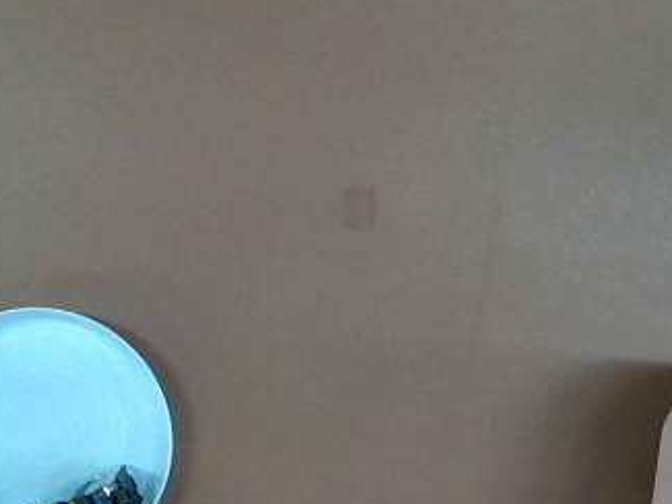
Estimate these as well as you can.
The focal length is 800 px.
Operator: Tell me the distance from the viewpoint to the point at [476, 354]. Reply in plain English.
Robot: From the viewpoint of this photo, the point at [476, 354] is 0.567 m away.
Operator: How far from the camera would you say the point at [569, 492] is? Reply in plain English.
Robot: Measured from the camera, the point at [569, 492] is 0.566 m away.
Operator: What distance separates the point at [594, 271] from the camera? Reply in plain English.
Robot: The point at [594, 271] sits 0.573 m from the camera.
Operator: the depth at the point at [32, 449]? Reply in plain English.
Robot: In camera coordinates, the point at [32, 449] has a depth of 0.547 m.
